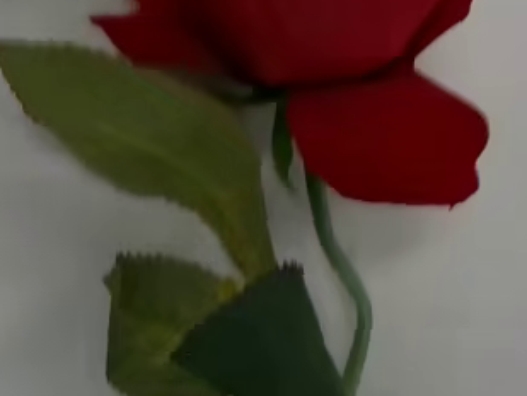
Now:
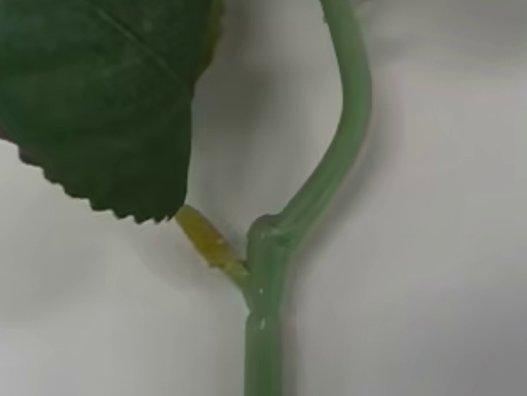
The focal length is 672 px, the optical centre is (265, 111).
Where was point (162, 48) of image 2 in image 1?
moved
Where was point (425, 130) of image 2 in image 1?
out of view
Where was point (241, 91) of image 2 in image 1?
out of view
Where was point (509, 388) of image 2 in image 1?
out of view
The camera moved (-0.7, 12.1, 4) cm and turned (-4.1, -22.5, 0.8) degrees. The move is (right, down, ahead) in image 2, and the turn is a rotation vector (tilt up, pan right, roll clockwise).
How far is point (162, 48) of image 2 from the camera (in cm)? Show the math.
In image 1: it moved, so can't triangulate
Depth by eye ≈ 7.4 cm
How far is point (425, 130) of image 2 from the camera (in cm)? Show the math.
In image 1: out of view, so can't triangulate
Depth by eye ≈ 11.2 cm
